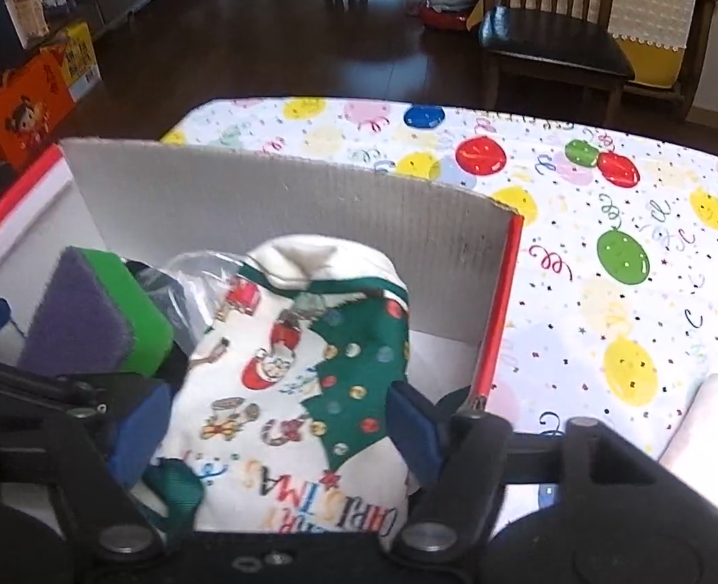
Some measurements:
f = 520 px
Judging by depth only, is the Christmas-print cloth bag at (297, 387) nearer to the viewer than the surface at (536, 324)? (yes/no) Yes.
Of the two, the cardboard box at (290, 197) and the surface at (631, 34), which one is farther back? The surface at (631, 34).
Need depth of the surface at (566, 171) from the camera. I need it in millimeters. 398 millimeters.
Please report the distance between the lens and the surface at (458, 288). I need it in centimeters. 27 centimeters.
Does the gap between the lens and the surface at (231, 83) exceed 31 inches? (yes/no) Yes.
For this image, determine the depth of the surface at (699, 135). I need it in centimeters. 160 centimeters.
